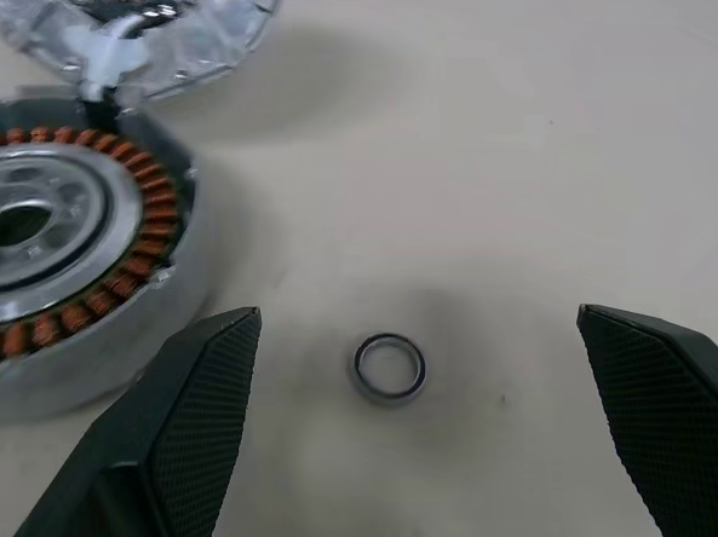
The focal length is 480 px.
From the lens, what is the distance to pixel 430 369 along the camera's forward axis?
0.422ft

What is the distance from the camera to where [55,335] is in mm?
104

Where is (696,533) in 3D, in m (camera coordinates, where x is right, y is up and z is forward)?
(0.047, -0.037, 0.066)

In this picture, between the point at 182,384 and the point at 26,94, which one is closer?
the point at 182,384

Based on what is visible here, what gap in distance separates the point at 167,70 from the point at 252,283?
67mm

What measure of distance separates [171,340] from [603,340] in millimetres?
79

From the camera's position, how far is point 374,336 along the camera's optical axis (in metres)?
0.131

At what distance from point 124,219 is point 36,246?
20 mm

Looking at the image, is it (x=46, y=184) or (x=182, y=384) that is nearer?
(x=182, y=384)

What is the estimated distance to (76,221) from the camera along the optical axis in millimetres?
119

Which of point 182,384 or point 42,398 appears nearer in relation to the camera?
point 182,384

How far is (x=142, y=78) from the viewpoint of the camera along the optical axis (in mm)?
140

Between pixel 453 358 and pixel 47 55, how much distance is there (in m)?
0.146

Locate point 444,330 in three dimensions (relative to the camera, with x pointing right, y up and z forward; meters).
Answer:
(0.025, -0.018, 0.137)

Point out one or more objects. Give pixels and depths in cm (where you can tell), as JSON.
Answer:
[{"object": "housing", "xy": [53, 246], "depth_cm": 11.4}, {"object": "tiny loose metal ring", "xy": [389, 365]}]

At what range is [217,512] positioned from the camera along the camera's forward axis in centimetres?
7.5

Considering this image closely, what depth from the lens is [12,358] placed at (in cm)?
10.0

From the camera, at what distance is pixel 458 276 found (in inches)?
5.83
